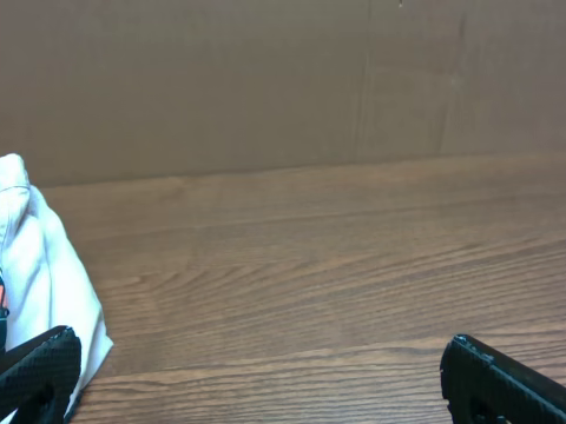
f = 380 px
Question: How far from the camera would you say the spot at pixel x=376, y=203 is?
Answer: 52 cm.

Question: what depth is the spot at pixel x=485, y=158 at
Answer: 66 cm.

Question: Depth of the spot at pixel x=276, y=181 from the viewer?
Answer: 58 cm.

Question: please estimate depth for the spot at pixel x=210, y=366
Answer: 29 cm.

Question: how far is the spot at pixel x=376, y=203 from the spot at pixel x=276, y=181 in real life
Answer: 15 cm.

